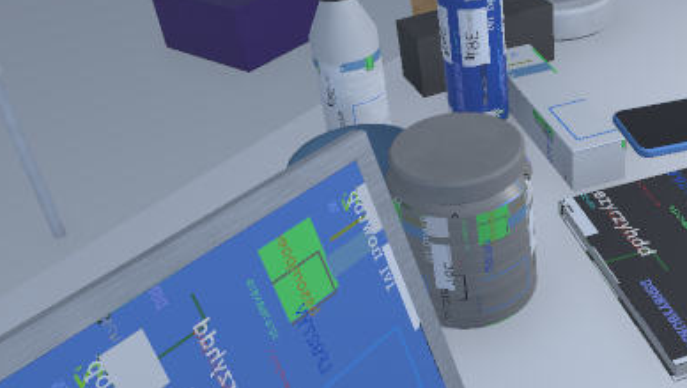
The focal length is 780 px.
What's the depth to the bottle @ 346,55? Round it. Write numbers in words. sixty centimetres
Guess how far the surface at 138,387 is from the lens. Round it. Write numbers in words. twenty-six centimetres
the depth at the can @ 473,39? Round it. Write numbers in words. sixty centimetres
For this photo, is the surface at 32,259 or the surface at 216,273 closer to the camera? the surface at 216,273
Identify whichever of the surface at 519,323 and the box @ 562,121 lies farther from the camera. the box @ 562,121
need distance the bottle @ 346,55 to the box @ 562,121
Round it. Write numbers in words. seventeen centimetres
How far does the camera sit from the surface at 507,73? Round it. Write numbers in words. sixty-six centimetres
